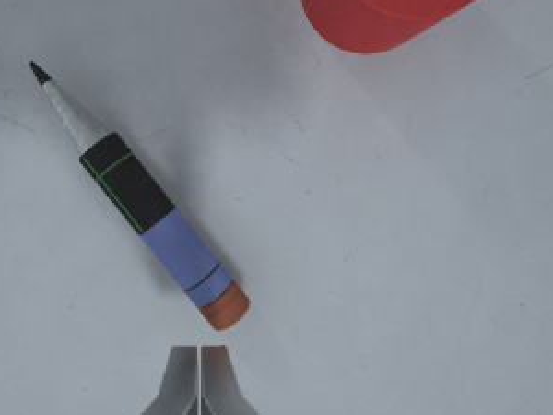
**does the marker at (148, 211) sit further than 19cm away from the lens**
nope

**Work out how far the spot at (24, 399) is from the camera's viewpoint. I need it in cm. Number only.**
16.1

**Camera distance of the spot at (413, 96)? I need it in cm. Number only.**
16.9

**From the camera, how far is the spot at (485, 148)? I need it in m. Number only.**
0.175

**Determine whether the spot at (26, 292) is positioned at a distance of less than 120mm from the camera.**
nope

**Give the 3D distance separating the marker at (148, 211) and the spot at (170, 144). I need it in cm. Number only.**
2.8

